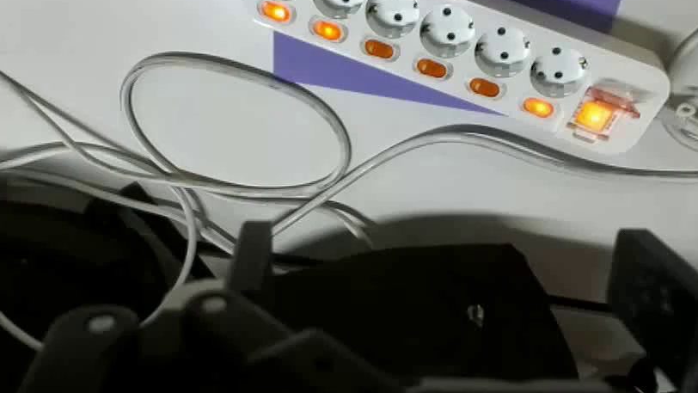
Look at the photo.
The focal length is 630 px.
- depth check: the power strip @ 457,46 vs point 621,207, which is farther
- point 621,207
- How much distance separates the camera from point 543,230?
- 58.1 cm
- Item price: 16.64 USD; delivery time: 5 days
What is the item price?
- The item price is 16.64 USD.
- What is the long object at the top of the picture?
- It is a white power strip with several sockets and orange switches.
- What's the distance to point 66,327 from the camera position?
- 10.5 cm
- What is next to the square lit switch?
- A round power socket is next to the square lit switch.
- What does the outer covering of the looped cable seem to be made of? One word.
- Plastic
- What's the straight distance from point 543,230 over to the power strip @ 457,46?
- 20.4 cm
